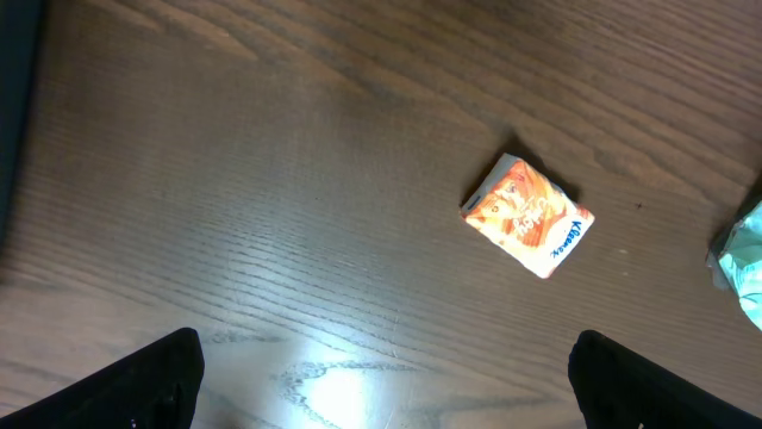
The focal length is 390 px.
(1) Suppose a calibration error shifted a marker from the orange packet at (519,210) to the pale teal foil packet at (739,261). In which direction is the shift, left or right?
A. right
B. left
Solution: A. right
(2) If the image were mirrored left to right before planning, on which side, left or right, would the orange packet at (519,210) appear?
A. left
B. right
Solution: A. left
